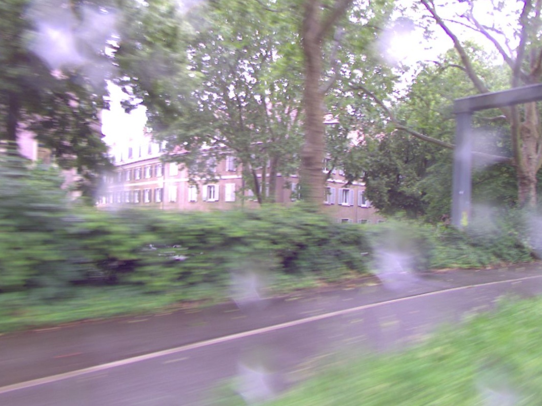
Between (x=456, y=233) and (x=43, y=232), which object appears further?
(x=456, y=233)

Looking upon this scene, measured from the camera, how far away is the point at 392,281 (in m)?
9.80

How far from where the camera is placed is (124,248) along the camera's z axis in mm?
6373

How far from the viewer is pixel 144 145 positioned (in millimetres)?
67953

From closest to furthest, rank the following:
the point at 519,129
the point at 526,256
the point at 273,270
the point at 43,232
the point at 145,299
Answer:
1. the point at 43,232
2. the point at 145,299
3. the point at 273,270
4. the point at 526,256
5. the point at 519,129

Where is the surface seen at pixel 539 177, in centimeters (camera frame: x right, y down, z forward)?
(1035, -91, 2036)

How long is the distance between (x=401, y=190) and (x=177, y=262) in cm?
3061

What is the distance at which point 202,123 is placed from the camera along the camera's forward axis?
32.3 meters

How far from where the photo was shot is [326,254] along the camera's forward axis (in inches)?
383

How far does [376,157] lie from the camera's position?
3509 centimetres

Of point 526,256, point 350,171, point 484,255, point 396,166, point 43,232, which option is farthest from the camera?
point 396,166

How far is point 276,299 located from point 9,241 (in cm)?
400

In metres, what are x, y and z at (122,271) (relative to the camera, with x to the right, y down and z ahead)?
(-2.10, 0.93, 7.05)

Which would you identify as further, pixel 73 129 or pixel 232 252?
pixel 73 129

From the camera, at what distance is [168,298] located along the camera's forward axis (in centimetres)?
693

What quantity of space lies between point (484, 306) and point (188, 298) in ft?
14.7

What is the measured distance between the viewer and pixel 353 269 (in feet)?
34.4

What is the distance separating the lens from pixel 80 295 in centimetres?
629

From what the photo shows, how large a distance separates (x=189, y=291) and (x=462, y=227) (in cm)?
997

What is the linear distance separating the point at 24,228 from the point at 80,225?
0.62 metres

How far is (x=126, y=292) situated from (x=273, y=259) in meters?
4.21

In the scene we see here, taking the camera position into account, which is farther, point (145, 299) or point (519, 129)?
point (519, 129)

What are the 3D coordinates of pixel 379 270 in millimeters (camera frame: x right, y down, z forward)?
(2276, 1383, 10859)
